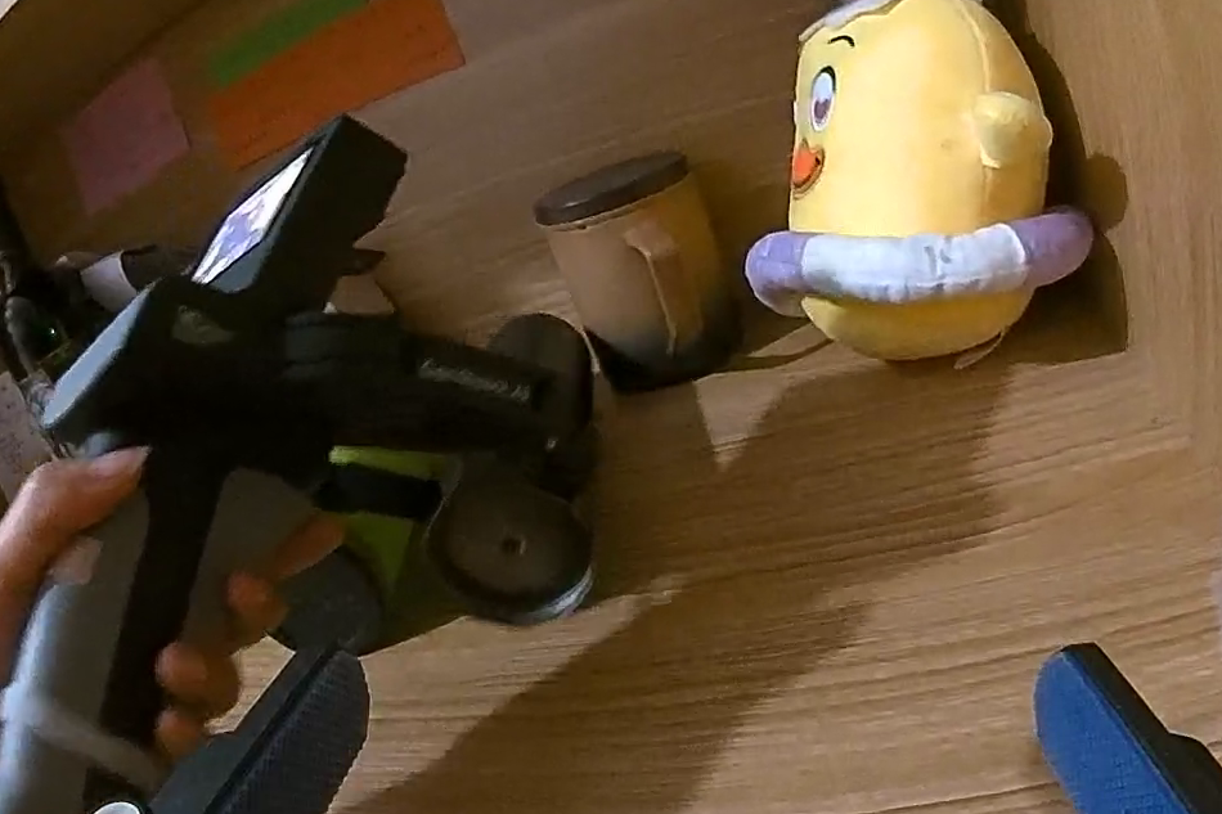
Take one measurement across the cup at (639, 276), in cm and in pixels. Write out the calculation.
Real size ≈ 8.4 cm
Edges: (575, 305), (715, 243)
Size in the image = √((715 − 575)² + (305 − 243)²) = 153 px
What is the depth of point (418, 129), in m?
0.476
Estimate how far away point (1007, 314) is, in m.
0.333
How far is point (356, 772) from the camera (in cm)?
24.8
